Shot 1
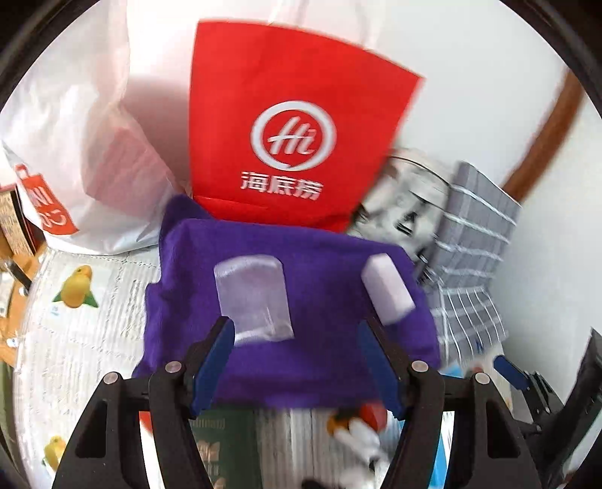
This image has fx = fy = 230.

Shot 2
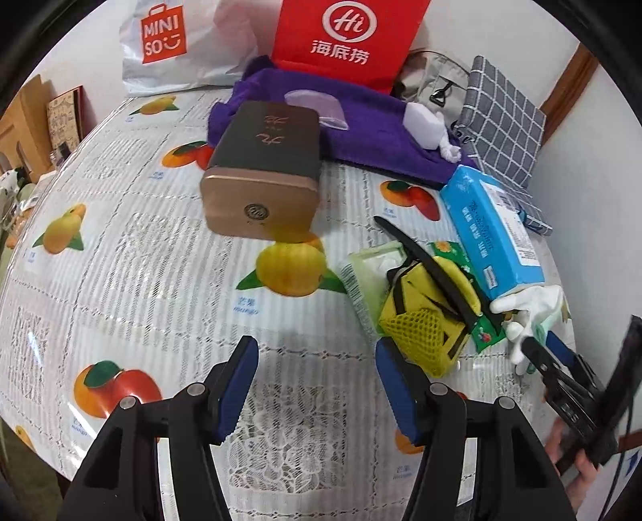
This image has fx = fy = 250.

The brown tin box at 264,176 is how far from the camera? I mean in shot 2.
Around 142mm.
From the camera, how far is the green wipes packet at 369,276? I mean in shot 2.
The camera is 173mm from the green wipes packet at 369,276.
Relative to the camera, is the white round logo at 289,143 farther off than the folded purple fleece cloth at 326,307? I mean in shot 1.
no
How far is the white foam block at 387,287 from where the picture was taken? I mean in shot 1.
That's 268mm.
